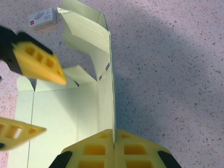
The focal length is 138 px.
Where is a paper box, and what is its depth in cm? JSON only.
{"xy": [63, 115], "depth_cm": 24.0}
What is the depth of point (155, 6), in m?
0.252
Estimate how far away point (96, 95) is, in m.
0.235
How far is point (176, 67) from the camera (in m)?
0.223
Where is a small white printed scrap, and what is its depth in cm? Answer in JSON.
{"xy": [43, 18], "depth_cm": 28.1}
